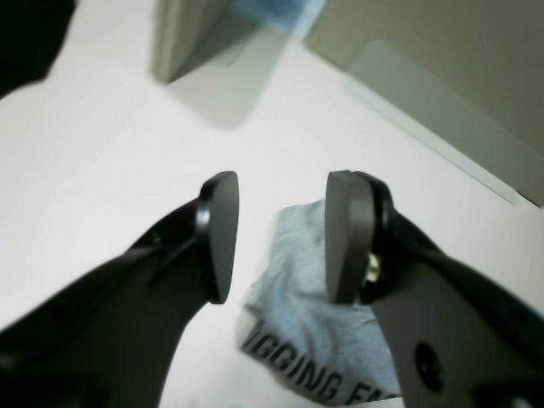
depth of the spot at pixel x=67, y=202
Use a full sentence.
The spot at pixel x=67, y=202 has a depth from the camera of 31.5 cm.

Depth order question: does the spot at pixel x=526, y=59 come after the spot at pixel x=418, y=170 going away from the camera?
No.

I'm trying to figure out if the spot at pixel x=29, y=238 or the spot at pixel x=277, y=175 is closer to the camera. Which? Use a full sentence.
In this photo, of the spot at pixel x=29, y=238 and the spot at pixel x=277, y=175, the one closer to the camera is the spot at pixel x=29, y=238.

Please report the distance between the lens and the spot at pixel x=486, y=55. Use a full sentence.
The camera depth at the spot at pixel x=486, y=55 is 42.2 cm.

